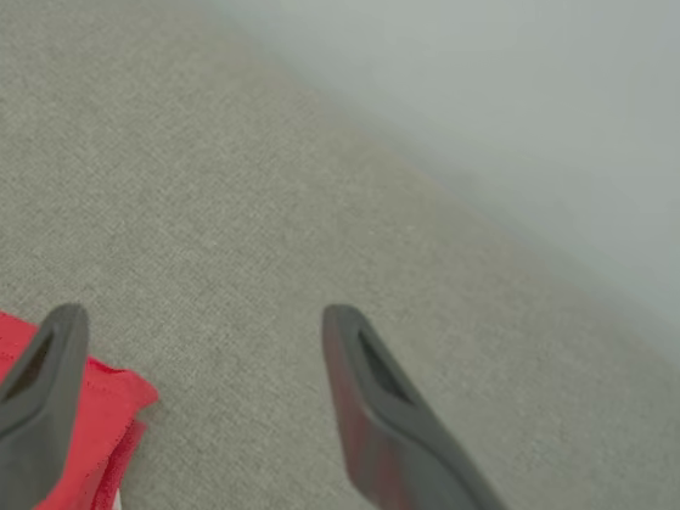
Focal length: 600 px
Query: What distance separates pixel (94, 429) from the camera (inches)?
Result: About 8.4 inches from the camera.
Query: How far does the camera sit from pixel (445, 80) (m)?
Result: It's roughly 0.524 metres from the lens.
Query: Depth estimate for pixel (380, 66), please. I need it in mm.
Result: Somewhere near 539 millimetres.
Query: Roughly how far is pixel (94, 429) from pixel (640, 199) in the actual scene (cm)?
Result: ~45.5 centimetres
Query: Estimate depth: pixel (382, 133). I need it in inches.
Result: Roughly 22.8 inches.
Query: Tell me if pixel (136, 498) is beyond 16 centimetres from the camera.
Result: yes
